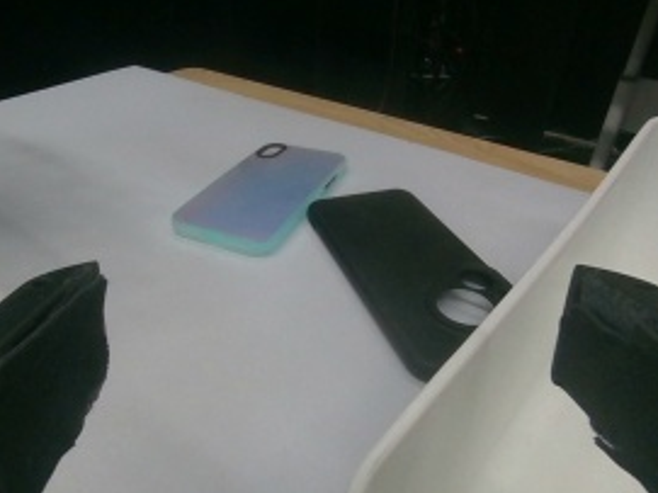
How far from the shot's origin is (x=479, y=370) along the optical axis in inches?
5.49

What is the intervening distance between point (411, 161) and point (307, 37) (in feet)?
4.018

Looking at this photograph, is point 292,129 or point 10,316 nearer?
point 10,316

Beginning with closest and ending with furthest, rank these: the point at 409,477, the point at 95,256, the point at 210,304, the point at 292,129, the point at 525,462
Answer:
1. the point at 409,477
2. the point at 525,462
3. the point at 210,304
4. the point at 95,256
5. the point at 292,129

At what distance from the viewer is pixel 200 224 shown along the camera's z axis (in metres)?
0.330

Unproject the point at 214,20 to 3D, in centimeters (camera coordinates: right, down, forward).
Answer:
(-33.5, -65.8, 152.6)

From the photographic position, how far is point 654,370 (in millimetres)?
72

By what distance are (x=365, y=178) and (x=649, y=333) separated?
13.63 inches

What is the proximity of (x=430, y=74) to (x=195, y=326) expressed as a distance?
1743 millimetres

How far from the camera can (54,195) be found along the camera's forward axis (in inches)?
14.57

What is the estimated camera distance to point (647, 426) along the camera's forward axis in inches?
2.90

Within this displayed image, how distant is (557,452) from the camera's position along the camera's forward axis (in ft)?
0.703

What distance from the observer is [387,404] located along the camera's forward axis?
23.0 centimetres

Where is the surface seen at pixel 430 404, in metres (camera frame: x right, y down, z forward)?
(0.021, 0.034, 0.114)

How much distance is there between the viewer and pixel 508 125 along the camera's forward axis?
6.188ft

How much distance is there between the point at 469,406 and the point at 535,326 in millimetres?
49

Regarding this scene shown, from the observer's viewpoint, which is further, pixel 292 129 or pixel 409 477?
pixel 292 129
